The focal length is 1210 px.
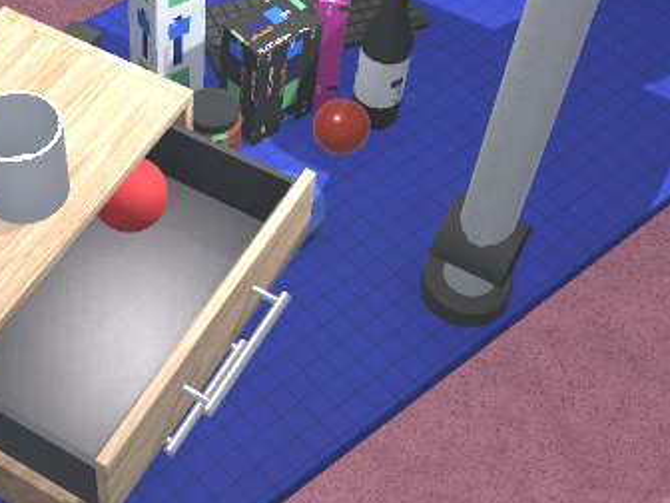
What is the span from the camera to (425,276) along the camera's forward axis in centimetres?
136.8

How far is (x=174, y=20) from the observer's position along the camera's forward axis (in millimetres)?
1417

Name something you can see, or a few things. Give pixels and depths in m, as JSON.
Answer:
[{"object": "box", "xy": [334, 22], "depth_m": 1.430}]

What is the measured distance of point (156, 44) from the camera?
4.690 ft

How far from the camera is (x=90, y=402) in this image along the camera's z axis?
1116 millimetres

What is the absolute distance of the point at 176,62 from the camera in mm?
1475

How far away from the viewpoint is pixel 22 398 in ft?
3.641

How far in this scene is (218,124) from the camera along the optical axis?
52.30 inches

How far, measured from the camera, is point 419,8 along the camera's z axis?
1.654m
